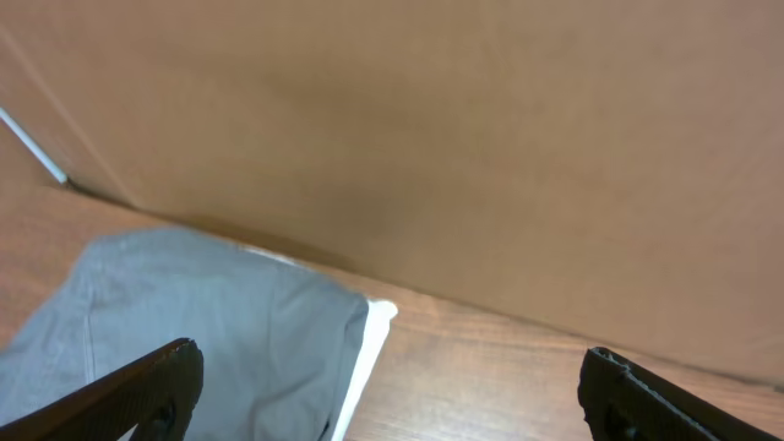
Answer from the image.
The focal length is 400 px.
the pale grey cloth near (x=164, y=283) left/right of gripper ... left
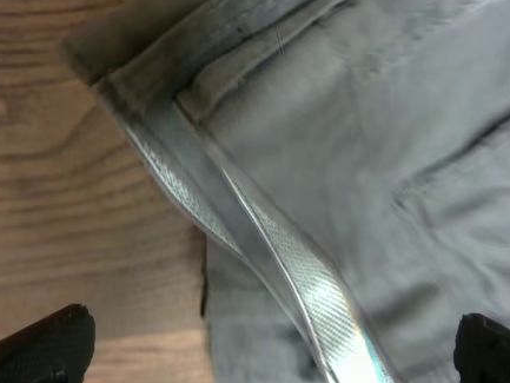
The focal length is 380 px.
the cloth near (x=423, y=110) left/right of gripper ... right
